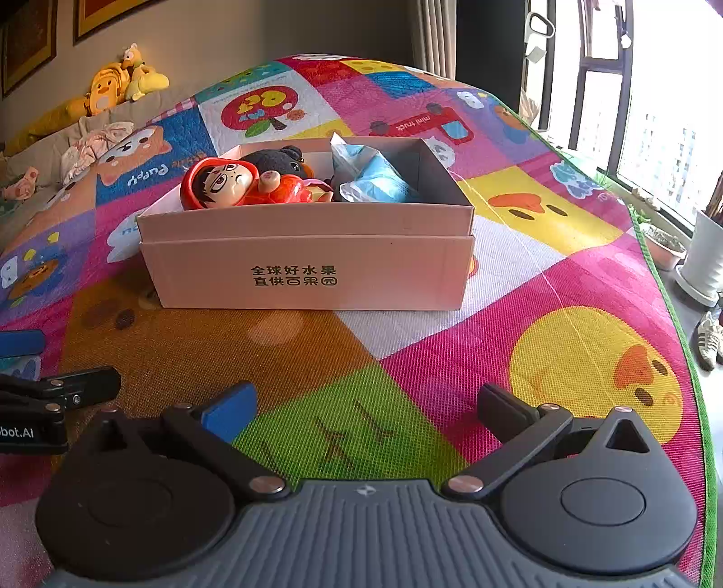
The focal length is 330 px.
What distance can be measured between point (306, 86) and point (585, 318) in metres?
0.55

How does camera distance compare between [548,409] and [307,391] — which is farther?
[307,391]

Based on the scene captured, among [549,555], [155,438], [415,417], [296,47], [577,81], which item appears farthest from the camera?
[577,81]

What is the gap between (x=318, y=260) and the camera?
7.14 inches

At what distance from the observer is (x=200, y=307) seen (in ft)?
0.67

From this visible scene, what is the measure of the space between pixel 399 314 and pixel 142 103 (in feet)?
4.82

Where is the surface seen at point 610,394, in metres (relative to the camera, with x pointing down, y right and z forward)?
(0.049, 0.137, 0.148)

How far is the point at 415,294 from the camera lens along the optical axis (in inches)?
7.68

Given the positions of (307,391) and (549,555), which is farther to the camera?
(307,391)

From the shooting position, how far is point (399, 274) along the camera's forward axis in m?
0.19

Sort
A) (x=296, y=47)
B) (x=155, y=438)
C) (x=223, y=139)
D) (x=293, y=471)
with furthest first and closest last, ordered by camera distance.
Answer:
(x=296, y=47) → (x=223, y=139) → (x=293, y=471) → (x=155, y=438)

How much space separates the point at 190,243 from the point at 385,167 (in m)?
0.15

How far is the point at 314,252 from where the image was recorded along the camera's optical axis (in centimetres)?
17.8

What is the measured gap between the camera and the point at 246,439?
0.444 feet

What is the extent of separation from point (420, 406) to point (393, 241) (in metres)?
0.09

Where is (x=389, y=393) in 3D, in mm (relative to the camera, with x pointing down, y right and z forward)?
(42, 12, 157)

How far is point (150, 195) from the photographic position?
368mm

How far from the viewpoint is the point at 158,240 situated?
17.3 cm

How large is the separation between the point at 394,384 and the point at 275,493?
11.3 centimetres

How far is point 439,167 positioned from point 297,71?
0.47 m

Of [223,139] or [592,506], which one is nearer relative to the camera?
[592,506]

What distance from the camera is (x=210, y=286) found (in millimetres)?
192

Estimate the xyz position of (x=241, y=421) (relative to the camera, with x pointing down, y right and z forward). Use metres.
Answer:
(0.045, -0.047, 0.118)
